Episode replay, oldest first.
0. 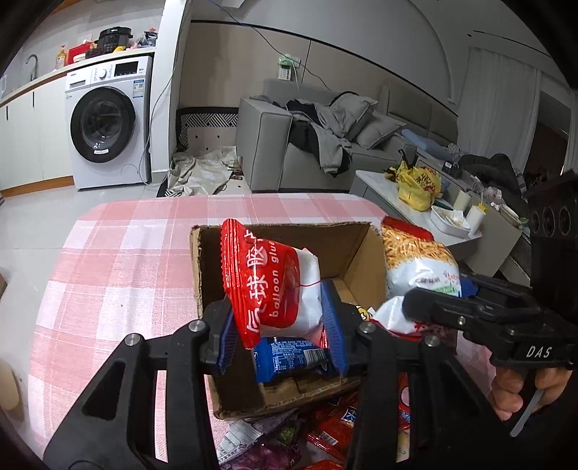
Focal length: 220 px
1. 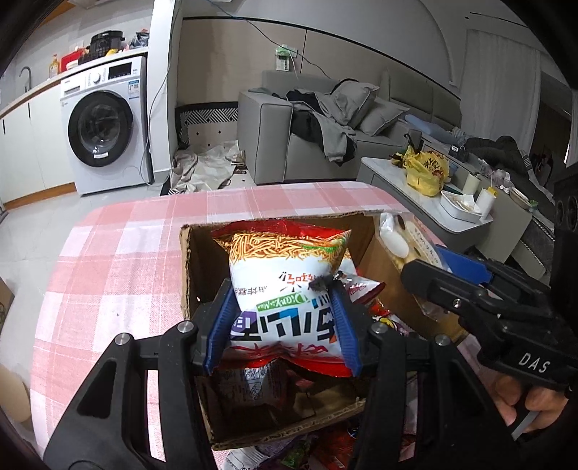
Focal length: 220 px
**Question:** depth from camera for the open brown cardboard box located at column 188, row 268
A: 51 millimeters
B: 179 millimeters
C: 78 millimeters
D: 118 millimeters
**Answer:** B: 179 millimeters

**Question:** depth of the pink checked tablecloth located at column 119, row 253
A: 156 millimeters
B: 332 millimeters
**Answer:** B: 332 millimeters

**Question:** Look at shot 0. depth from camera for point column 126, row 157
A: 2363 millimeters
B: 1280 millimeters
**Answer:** B: 1280 millimeters

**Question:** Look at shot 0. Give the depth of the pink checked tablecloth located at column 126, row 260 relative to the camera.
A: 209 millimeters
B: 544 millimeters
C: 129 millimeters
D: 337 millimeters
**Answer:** D: 337 millimeters

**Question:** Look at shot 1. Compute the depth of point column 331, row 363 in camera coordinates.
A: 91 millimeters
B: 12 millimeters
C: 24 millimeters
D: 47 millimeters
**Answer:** A: 91 millimeters

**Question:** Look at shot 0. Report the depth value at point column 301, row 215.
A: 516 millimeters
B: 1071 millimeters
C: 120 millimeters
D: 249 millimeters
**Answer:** A: 516 millimeters

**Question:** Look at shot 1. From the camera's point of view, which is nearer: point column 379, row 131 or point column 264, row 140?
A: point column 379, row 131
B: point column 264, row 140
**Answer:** B: point column 264, row 140

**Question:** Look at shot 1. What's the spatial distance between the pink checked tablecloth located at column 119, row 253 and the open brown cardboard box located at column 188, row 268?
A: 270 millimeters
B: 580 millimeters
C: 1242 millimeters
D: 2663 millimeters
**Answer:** A: 270 millimeters

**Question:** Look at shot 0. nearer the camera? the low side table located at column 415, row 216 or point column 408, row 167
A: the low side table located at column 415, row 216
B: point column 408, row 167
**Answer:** A: the low side table located at column 415, row 216

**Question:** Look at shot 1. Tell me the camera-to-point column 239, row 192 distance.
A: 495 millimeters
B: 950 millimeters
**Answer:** A: 495 millimeters

